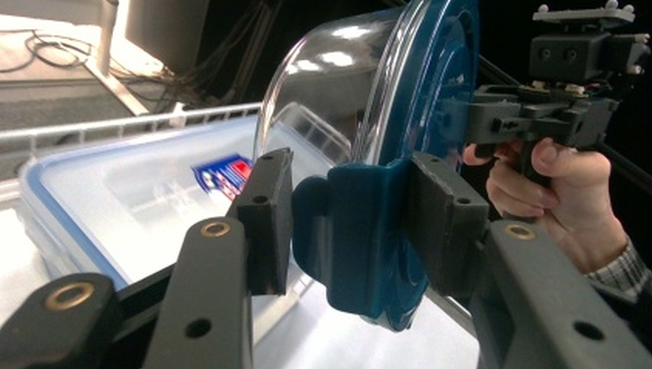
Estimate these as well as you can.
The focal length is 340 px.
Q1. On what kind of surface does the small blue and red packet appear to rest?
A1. A whitish, translucent plastic surface

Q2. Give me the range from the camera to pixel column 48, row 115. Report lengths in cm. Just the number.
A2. 143.9

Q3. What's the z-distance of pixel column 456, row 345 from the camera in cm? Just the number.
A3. 60.2

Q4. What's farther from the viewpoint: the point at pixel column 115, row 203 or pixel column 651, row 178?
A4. pixel column 651, row 178

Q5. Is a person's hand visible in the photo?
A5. Yes, a hand is visible on the right side.

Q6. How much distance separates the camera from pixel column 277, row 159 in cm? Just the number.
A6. 10.8

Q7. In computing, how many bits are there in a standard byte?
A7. Eight bits

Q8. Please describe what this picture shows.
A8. A dark gripper holds a clear container with a blue lid, while a hand grips a black device on the right and a translucent bin containing a small blue and red packet sits behind.

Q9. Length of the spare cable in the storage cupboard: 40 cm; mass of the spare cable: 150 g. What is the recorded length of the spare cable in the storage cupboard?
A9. 40 cm

